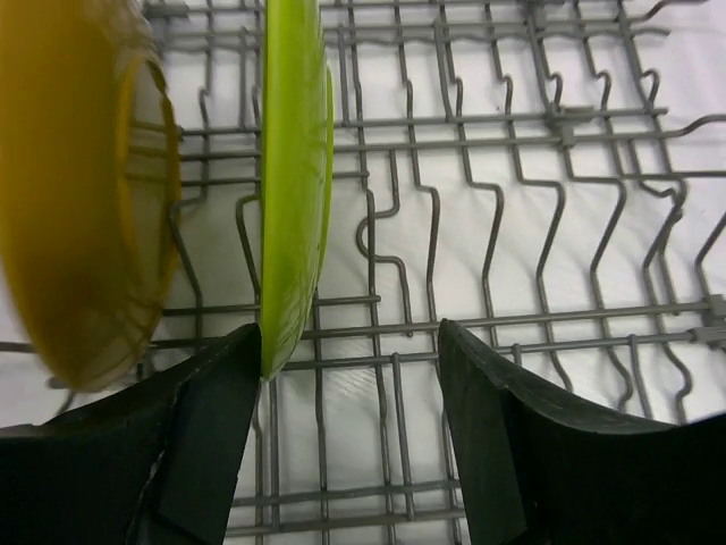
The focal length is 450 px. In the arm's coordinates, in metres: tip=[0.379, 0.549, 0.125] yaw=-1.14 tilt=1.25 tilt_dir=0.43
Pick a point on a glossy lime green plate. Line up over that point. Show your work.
Glossy lime green plate: at (298, 84)
Going straight down, the gripper lands at: (355, 370)
Error right in the image ≈ -0.008 m
Error up in the image ≈ 0.038 m
Image right, in the arm's axes = (cos(yaw), sin(yaw)) = (cos(-1.14), sin(-1.14)) = (0.418, -0.909)
Image up, in the arm's axes = (-sin(yaw), cos(yaw)) = (0.909, 0.418)
Move = error right × image right + error up × image up = -0.008 × (0.418, -0.909) + 0.038 × (0.909, 0.418) = (0.031, 0.023) m
Goal = tip + move = (0.379, 0.549) + (0.031, 0.023) = (0.410, 0.572) m
Distance to move = √(0.031² + 0.023²) = 0.039 m
Lined up already (within 0.02 m)? 0.039 ≥ 0.02, so no
